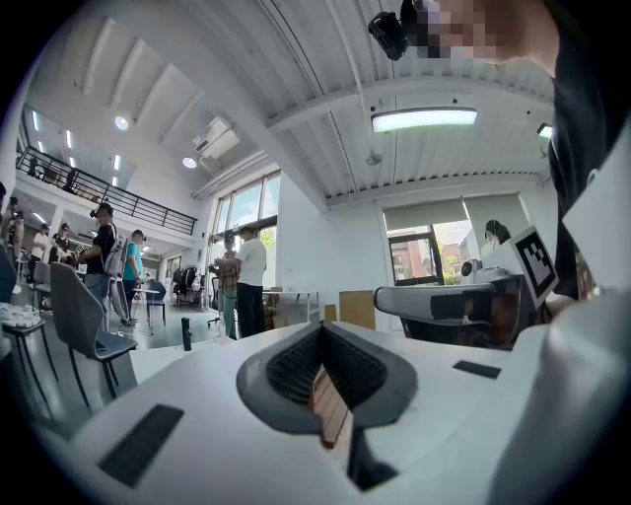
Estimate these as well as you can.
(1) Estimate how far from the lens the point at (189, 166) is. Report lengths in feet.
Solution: I'd say 12.1 ft.
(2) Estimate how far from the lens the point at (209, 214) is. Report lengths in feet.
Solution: I'd say 15.8 ft.
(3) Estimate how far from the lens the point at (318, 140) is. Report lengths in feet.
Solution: I'd say 5.4 ft.
